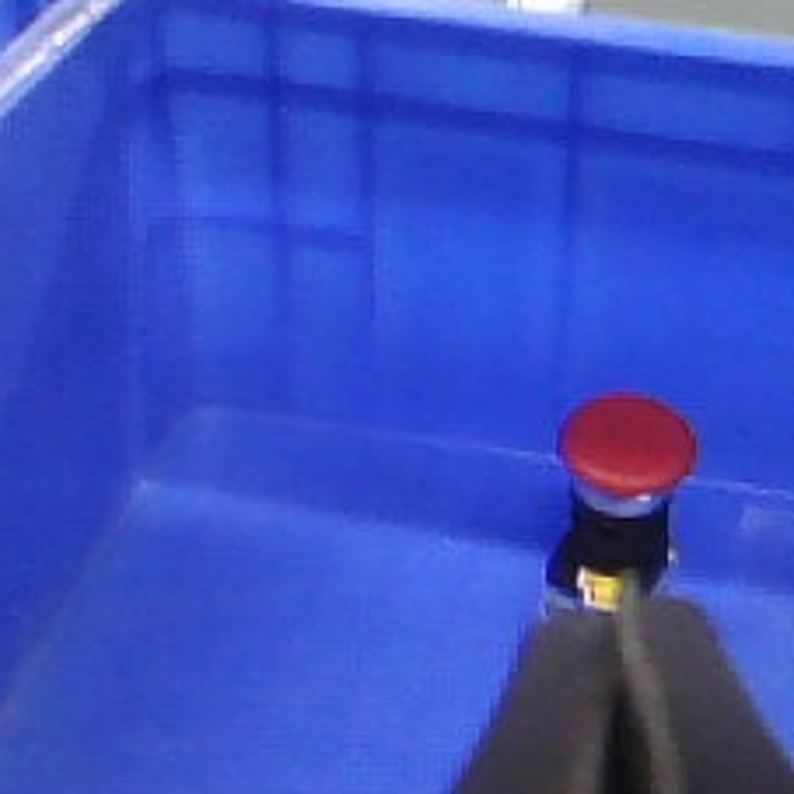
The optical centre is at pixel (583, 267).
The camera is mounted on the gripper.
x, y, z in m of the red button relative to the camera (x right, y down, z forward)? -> [0.011, 0.050, 0.484]
